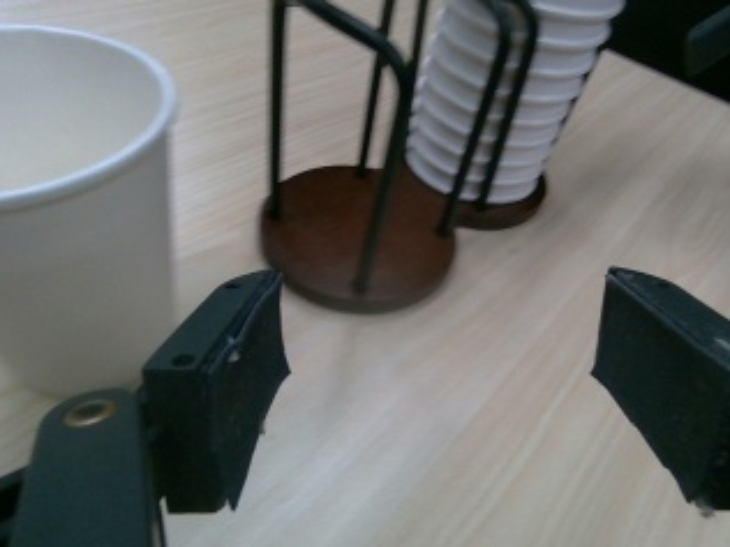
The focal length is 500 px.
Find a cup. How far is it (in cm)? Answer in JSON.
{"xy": [28, 201], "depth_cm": 11.3}
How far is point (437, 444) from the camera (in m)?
0.20
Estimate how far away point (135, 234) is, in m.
0.15
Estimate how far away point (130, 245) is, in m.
0.15
